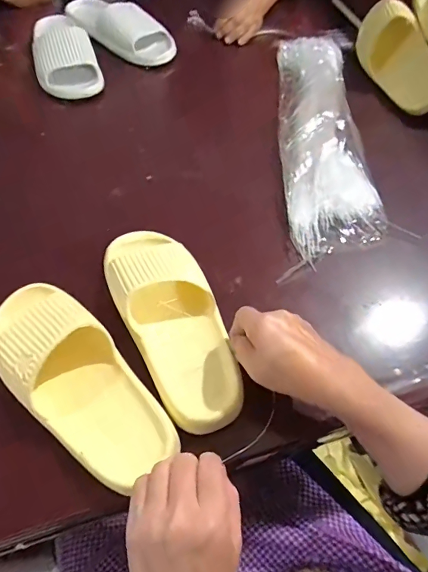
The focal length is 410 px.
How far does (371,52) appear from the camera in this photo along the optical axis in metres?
0.738

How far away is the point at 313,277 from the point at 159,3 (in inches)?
37.18

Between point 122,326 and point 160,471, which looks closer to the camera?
point 160,471

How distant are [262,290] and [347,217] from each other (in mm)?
162

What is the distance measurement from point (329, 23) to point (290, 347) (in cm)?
83.0

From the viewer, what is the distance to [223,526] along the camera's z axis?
27.2 cm

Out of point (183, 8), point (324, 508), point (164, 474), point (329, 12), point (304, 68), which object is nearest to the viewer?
point (164, 474)

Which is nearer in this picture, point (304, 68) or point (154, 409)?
point (154, 409)

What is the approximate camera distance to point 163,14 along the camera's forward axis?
108.0 cm

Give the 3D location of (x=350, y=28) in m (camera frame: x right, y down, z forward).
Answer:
(0.283, -0.532, 0.842)

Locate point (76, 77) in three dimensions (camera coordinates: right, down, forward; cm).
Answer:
(-24.1, -36.3, 70.9)

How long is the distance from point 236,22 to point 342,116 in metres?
0.350

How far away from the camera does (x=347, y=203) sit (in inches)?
21.77

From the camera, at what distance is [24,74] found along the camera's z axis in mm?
822

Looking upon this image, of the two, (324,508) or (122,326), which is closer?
(122,326)

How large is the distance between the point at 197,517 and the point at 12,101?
2.587 feet

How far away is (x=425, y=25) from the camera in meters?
0.699

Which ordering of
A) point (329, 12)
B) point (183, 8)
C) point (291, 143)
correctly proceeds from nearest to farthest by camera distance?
point (291, 143) < point (329, 12) < point (183, 8)

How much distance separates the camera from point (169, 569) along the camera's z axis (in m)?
0.263

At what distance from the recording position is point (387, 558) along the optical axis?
47.5cm

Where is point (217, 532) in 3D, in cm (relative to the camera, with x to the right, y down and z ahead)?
(0.3, 16.0, 26.5)

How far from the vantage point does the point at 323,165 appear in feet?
1.922

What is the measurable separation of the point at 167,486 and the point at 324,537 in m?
0.310
